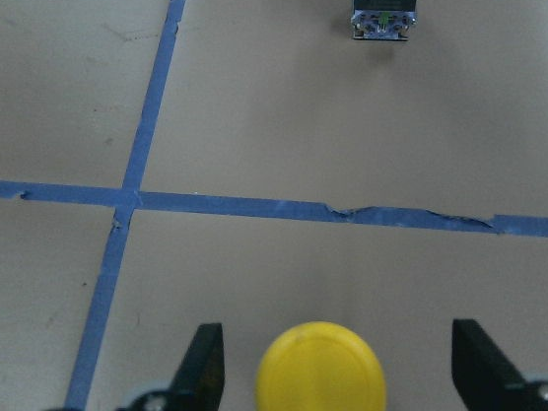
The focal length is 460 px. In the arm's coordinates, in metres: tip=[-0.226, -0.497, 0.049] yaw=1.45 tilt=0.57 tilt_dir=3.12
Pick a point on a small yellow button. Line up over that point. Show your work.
Small yellow button: pixel (317, 367)
Spot straight below the gripper: (336, 347)
Offset right in the image ≈ -0.007 m
Offset up in the image ≈ -0.007 m
Image right, in the arm's axes = (cos(yaw), sin(yaw)) = (cos(1.45), sin(1.45)) = (0.121, 0.993)
Image up, in the arm's axes = (-sin(yaw), cos(yaw)) = (-0.993, 0.121)
Move = offset right · image right + offset up · image up = -0.007 · (0.121, 0.993) + (-0.007) · (-0.993, 0.121) = (0.006, -0.008) m
Target = tip + move = (-0.226, -0.497) + (0.006, -0.008) = (-0.220, -0.505) m
Distance to move = √(0.006² + (-0.008)²) = 0.010 m
Lined up before the move (within 0.02 m)? 0.010 < 0.02, so yes
